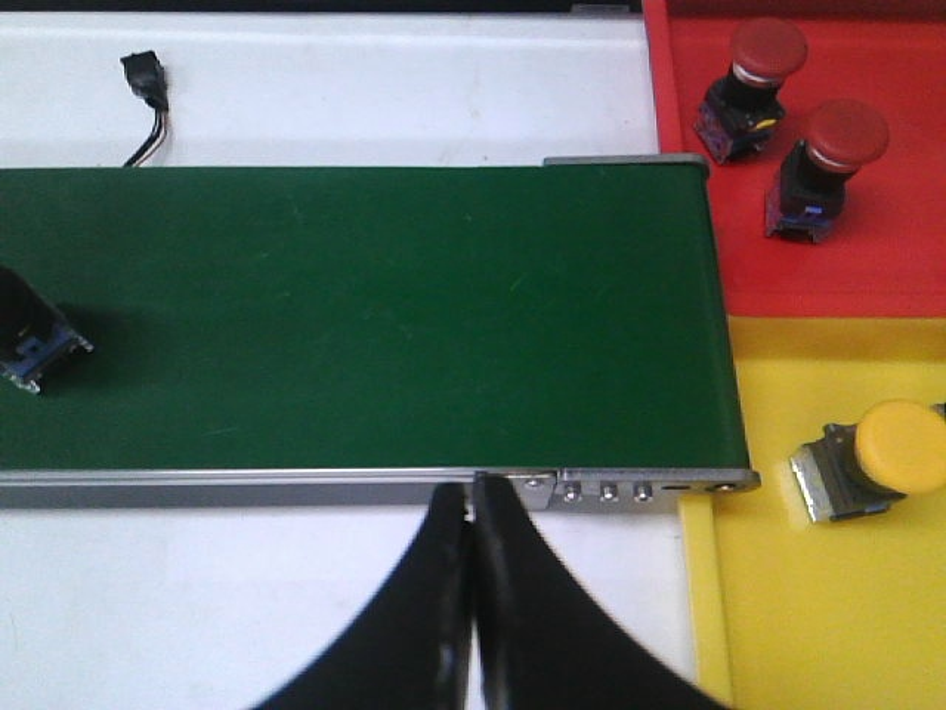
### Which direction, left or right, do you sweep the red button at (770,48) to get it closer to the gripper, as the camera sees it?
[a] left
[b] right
[a] left

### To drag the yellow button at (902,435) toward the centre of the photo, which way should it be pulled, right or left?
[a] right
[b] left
[b] left

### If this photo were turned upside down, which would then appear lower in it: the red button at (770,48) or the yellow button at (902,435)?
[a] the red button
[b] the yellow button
[a] the red button

